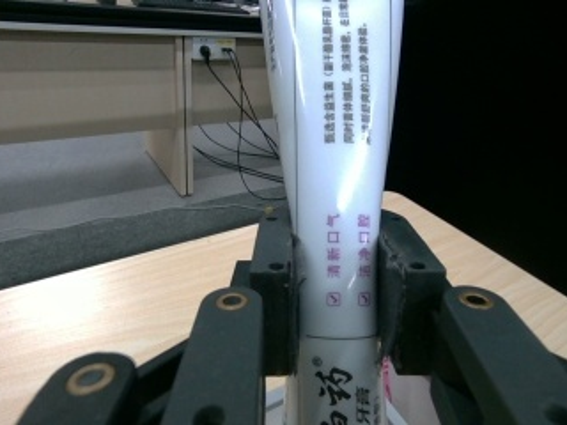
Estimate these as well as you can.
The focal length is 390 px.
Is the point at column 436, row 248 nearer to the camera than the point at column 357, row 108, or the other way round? Of the point at column 436, row 248 and the point at column 357, row 108, the one nearer the lens is the point at column 357, row 108.
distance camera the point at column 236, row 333 The range from the camera to the point at column 236, row 333 is 0.062 m.
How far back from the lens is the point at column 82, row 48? From the viewpoint of this photo, the point at column 82, row 48 is 1.267 m away.
